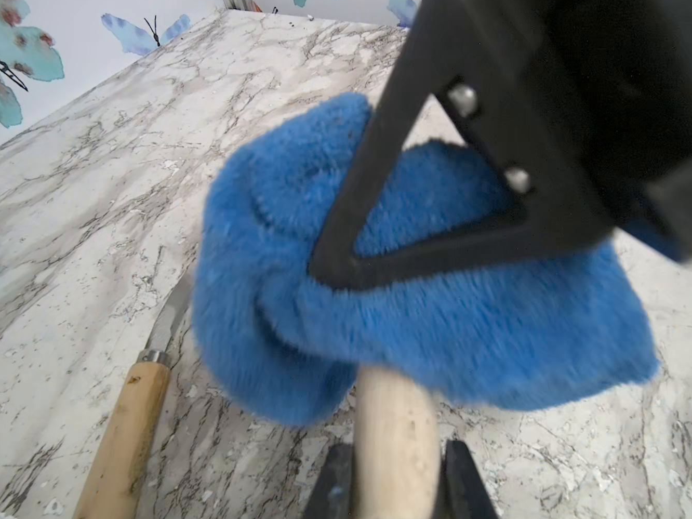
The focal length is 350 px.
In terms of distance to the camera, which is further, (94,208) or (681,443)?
(94,208)

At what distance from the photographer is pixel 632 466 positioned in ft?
0.509

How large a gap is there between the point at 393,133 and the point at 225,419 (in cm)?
18.5

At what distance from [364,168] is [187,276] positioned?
22.5 cm

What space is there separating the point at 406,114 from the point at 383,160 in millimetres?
11

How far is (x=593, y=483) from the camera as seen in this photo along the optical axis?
15.5cm

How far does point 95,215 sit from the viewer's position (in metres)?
0.330

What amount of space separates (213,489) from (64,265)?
21.5cm

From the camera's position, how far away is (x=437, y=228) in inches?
3.55

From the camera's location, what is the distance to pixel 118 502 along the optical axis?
6.86 inches

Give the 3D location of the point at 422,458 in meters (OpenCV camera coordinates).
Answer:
(0.017, 0.041, 0.076)

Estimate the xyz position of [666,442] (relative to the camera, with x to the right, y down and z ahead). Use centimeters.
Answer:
(16.1, 8.6, 15.8)

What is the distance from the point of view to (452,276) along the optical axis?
90 mm

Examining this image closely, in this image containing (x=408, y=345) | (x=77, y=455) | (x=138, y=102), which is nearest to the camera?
(x=408, y=345)

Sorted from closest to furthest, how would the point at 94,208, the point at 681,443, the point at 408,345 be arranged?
1. the point at 408,345
2. the point at 681,443
3. the point at 94,208

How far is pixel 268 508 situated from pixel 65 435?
5.04 inches

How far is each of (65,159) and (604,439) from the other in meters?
0.506

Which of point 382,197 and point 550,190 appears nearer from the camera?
point 550,190

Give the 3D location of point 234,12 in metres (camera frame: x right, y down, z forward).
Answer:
(-0.178, -0.379, 0.598)

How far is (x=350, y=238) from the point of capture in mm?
90

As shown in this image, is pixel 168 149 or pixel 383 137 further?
pixel 168 149

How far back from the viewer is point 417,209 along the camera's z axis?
0.090 meters

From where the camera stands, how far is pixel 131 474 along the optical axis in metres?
0.182
